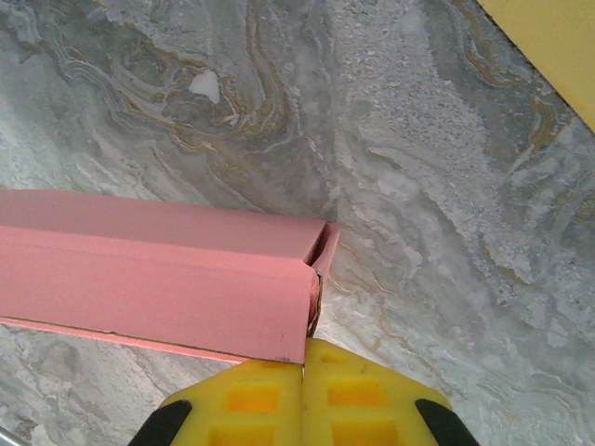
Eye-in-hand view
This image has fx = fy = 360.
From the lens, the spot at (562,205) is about 201 millimetres away.
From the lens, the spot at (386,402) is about 65 millimetres away.
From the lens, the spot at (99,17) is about 235 millimetres away.
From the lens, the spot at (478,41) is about 202 millimetres away.
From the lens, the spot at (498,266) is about 209 millimetres away.
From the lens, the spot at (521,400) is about 212 millimetres away.
